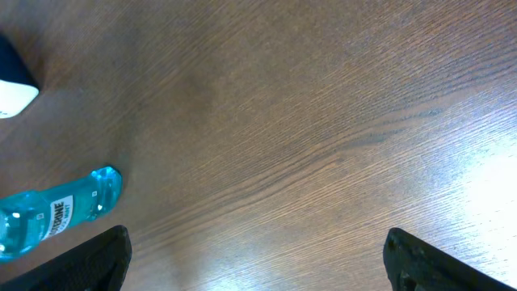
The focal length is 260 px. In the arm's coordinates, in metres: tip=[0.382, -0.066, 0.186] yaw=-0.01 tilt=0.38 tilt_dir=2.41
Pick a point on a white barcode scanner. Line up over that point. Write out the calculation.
White barcode scanner: at (18, 86)
Spot straight below the gripper: (309, 146)
Gap right in the image: about -0.376 m
Gap up in the image: about 0.064 m
Image right, in the arm's axes = (cos(yaw), sin(yaw)) = (cos(-0.01), sin(-0.01)) = (1.000, -0.010)
Image up, in the arm's axes = (-sin(yaw), cos(yaw)) = (0.010, 1.000)
Move = gap right * image right + gap up * image up = -0.376 * (1.000, -0.010) + 0.064 * (0.010, 1.000) = (-0.375, 0.068) m
New position = tip + move = (0.382, -0.066) + (-0.375, 0.068) = (0.007, 0.002) m
Distance to move = sqrt((-0.375)^2 + 0.068^2) = 0.381 m
Lined up before the move (within 0.02 m)? 0.381 >= 0.02, so no
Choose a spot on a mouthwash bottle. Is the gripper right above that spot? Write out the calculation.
Mouthwash bottle: at (38, 213)
Spot straight below the gripper: (309, 146)
Gap right in the image: about -0.256 m
Gap up in the image: about -0.066 m
Image right, in the arm's axes = (cos(yaw), sin(yaw)) = (cos(-0.01), sin(-0.01)) = (1.000, -0.010)
Image up, in the arm's axes = (-sin(yaw), cos(yaw)) = (0.010, 1.000)
Move = gap right * image right + gap up * image up = -0.256 * (1.000, -0.010) + (-0.066) * (0.010, 1.000) = (-0.257, -0.063) m
New position = tip + move = (0.382, -0.066) + (-0.257, -0.063) = (0.125, -0.129) m
Distance to move = sqrt((-0.257)^2 + (-0.063)^2) = 0.265 m
Lined up (within 0.02 m)? 0.265 >= 0.02, so no
